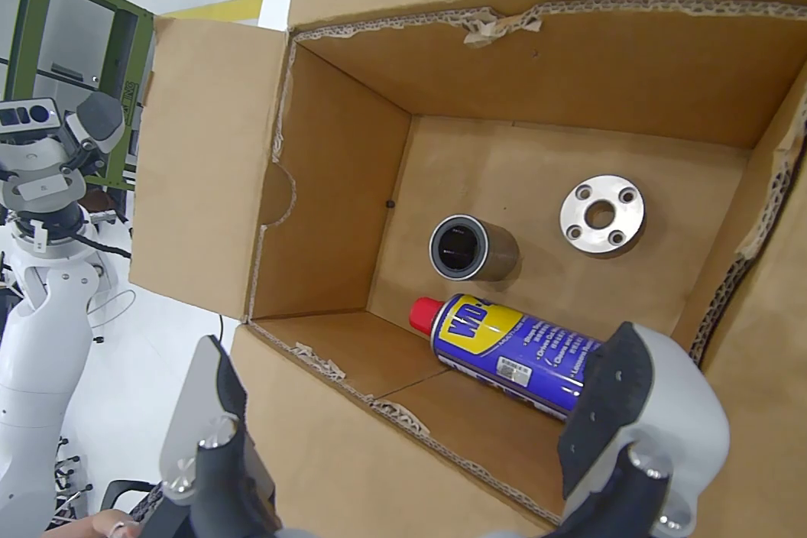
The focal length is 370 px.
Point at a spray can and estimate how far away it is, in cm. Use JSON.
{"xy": [506, 348], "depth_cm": 27.7}
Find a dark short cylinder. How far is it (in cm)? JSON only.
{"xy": [455, 256], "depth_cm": 30.8}
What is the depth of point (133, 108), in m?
1.38
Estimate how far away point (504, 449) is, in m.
0.22
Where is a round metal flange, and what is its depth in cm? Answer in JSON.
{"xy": [601, 216], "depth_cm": 28.5}
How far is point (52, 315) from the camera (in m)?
0.39
